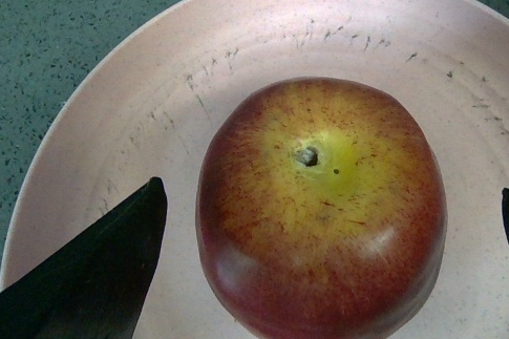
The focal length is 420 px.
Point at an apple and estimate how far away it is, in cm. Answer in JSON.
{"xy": [321, 211], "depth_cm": 9.7}
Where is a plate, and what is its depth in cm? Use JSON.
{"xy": [506, 117], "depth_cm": 17.4}
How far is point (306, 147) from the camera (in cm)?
10.6
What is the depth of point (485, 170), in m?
0.17
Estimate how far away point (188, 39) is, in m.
0.20
